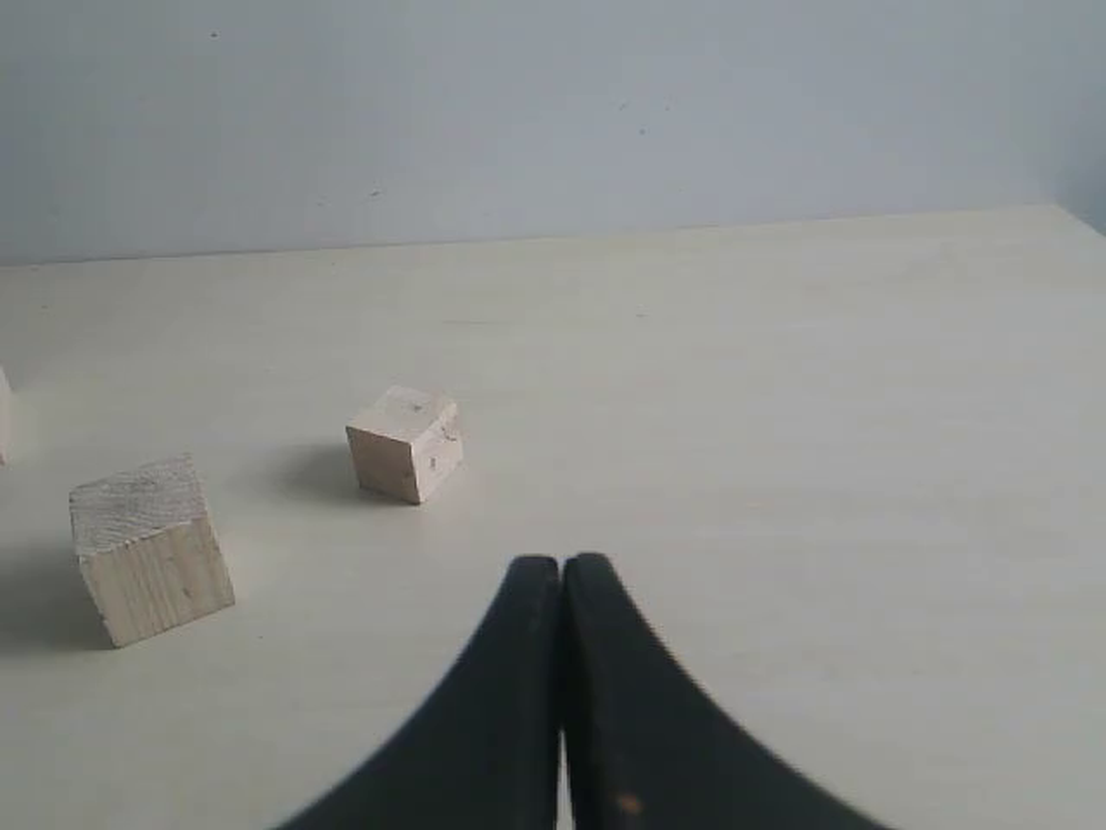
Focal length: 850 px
1. Range to the small wood cube at (406, 443)?
Options: 7.3 inches | 3.4 inches | 33.9 inches | 15.7 inches
15.7 inches
2. Tell me the width of the small wood cube at (406, 443) in the real world.
Options: 3.8 inches | 2.2 inches | 11.4 inches | 6.6 inches
2.2 inches
3. Could you estimate how far the medium wood cube at (149, 547) is from the camera?
Options: 13.4 inches | 7.2 inches
13.4 inches
4. Please give distance of the medium wood cube at (149, 547) from the small wood cube at (406, 443).
Options: 2.4 inches | 4.5 inches
4.5 inches
